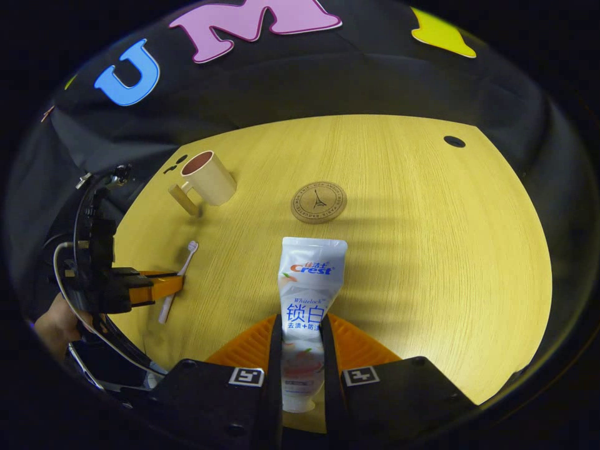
In the actual world, the toothpaste tube near <308, 294> is how far from the spot at <292, 309>? Measure in cm.
Answer:
1.5 centimeters
In the actual world, the spot at <206, 232> is how far from the spot at <439, 261>? Measure in cm.
Answer:
39.1 centimeters
In the actual world, the spot at <462, 243> is how far from the spot at <191, 117>? Measure in cm.
Answer:
83.7 centimeters
In the actual world, the spot at <230, 167> is how far from the spot at <317, 285>? Measure in cm.
Answer:
45.6 centimeters
What is the depth value of the toothpaste tube near <308, 294>? Measure in cm.
Answer:
12.6 centimeters
What's the range from the camera to the spot at <462, 243>? Measure in cm.
Answer:
21.8 centimeters
